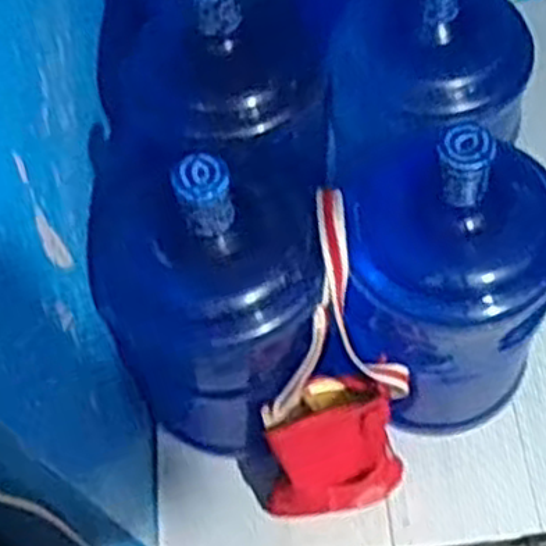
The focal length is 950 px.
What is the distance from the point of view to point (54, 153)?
0.964 metres

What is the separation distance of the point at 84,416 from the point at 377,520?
44.1 cm

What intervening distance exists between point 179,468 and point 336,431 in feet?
0.758

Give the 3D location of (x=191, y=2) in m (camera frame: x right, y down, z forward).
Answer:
(-0.092, -0.307, 1.072)

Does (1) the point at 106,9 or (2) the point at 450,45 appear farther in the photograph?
(1) the point at 106,9

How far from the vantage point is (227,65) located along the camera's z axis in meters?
1.122

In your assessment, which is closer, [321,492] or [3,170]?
[3,170]

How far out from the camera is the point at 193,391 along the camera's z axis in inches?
43.21

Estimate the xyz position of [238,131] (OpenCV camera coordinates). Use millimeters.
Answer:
(-41, -170, 1134)

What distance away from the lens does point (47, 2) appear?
1023 millimetres

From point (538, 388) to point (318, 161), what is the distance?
42.9 cm

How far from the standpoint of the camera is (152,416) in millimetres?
1245

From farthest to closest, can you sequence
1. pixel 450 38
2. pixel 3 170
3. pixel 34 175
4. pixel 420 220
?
1. pixel 450 38
2. pixel 420 220
3. pixel 34 175
4. pixel 3 170

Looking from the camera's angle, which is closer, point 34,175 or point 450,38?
point 34,175

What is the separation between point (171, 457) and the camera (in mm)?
1233

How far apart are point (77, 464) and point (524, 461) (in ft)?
1.986

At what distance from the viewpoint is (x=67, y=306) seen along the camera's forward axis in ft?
3.045

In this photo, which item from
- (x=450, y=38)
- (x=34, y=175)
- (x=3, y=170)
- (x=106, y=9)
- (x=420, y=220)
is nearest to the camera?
(x=3, y=170)

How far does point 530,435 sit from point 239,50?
62.3 cm

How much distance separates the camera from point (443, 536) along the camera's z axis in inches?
47.41

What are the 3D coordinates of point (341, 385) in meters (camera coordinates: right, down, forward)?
(0.084, 0.138, 1.161)

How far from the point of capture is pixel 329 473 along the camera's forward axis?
44.09 inches

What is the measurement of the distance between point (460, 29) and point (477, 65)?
2.04 inches
